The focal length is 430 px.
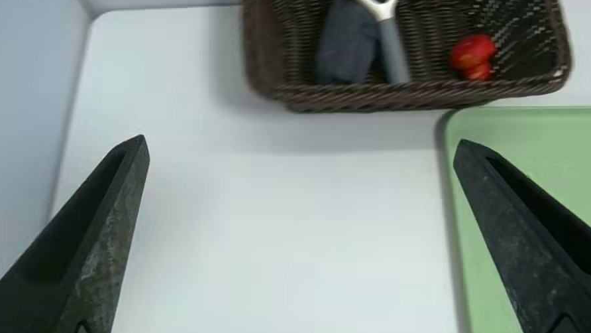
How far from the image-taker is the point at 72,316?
0.231 feet

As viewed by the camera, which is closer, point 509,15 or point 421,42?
point 509,15

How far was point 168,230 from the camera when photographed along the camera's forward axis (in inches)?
17.50

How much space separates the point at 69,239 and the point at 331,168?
392mm

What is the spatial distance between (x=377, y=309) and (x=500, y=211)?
333 mm

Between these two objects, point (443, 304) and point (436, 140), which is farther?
point (436, 140)

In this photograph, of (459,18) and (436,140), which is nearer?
(436,140)

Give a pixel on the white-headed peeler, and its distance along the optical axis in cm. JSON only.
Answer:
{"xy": [388, 23], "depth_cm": 45.5}

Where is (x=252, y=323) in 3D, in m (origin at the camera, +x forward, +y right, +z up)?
(0.408, -0.041, -0.150)

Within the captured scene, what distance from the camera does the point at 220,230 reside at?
443mm

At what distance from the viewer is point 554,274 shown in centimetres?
8.3

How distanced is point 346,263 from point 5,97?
36.4cm

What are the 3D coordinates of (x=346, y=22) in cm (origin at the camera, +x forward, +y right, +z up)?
(45.0, 5.3, 15.1)

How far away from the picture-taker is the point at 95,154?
1.574 feet

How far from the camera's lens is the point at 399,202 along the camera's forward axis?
0.45 meters

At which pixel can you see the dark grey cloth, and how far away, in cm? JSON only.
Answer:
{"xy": [348, 42], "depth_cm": 44.2}

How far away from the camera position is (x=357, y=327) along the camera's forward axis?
0.40m

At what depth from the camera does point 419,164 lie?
0.46m
